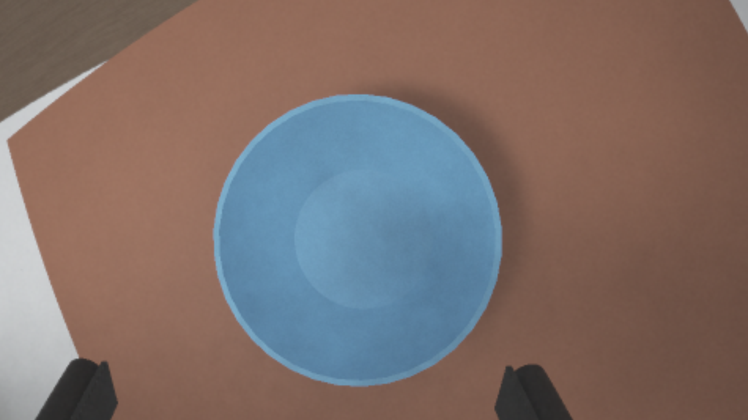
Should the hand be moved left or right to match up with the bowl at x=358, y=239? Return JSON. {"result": "right"}
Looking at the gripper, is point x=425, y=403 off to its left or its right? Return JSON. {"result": "right"}
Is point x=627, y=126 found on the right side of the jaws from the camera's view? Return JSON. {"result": true}
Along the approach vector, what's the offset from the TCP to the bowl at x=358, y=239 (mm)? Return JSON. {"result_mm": 141}
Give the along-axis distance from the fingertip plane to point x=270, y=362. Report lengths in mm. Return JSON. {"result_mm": 129}
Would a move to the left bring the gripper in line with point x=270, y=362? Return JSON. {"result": true}
